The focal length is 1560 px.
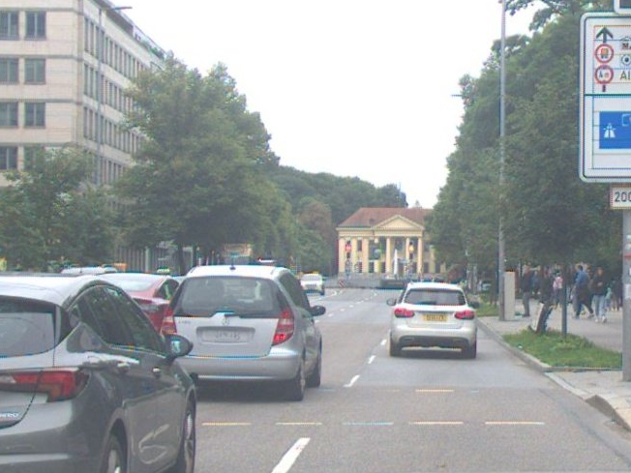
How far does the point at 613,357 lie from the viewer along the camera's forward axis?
90.8ft

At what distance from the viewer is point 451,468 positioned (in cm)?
1174

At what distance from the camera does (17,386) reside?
7.58 metres

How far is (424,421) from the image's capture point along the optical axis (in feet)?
51.3

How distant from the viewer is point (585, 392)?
67.1 ft

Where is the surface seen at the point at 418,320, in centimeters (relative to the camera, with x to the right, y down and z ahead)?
(202, 156, 3051)

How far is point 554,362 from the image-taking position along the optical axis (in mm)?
26601

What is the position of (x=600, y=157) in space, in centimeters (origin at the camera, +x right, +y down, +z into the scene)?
(428, -113, 2319)

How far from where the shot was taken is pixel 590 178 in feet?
76.1

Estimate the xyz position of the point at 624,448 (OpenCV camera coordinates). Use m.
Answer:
(2.62, 1.71, 13.07)

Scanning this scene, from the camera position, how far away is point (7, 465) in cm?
751

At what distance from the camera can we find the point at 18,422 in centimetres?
759
